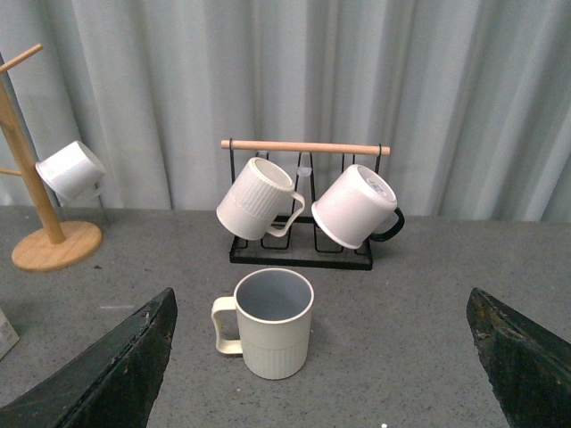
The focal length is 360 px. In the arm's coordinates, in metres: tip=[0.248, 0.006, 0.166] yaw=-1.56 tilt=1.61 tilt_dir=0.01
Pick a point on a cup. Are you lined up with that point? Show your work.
Cup: pixel (272, 299)
Where the gripper would land, going straight down: below the image
Error right in the image ≈ -0.029 m
Error up in the image ≈ 0.254 m
Image right, in the arm's axes = (cos(yaw), sin(yaw)) = (cos(-1.56), sin(-1.56)) = (0.011, -1.000)
Image up, in the arm's axes = (-sin(yaw), cos(yaw)) = (1.000, 0.011)
Move = error right × image right + error up × image up = -0.029 × (0.011, -1.000) + 0.254 × (1.000, 0.011) = (0.254, 0.032) m
Goal = tip + move = (0.248, 0.006) + (0.254, 0.032) = (0.502, 0.038) m
Distance to move = √(0.254² + 0.032²) = 0.256 m
Lined up (within 0.02 m)? 0.256 ≥ 0.02, so no
